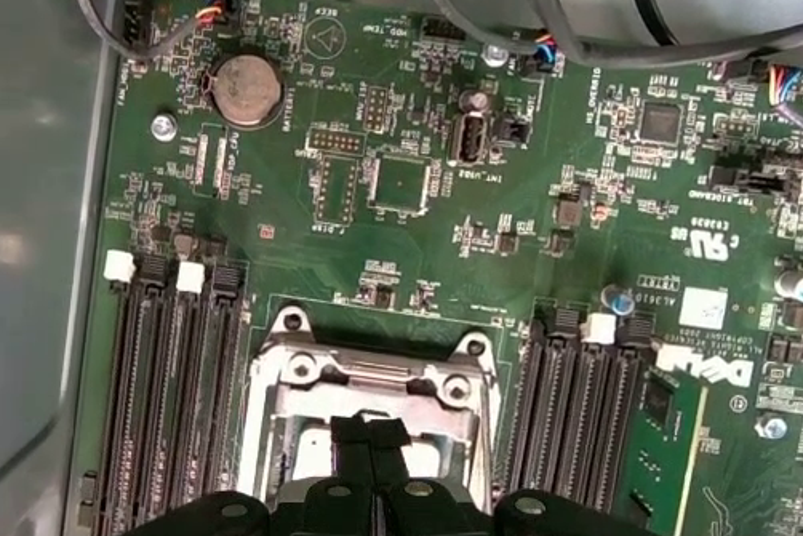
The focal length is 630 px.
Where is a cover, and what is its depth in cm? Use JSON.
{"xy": [370, 368], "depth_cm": 18.7}
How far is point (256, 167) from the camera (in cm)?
19.0
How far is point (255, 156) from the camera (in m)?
0.190
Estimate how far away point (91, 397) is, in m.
0.194
